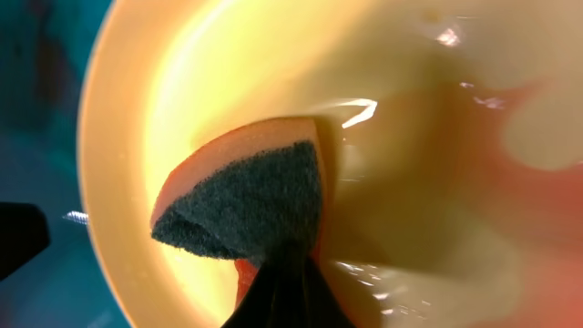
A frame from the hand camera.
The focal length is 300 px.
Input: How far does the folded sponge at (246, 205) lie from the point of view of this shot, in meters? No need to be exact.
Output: 0.08
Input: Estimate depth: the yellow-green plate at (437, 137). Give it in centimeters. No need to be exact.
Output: 8
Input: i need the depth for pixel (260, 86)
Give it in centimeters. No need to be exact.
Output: 9
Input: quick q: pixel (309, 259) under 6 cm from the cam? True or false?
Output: false
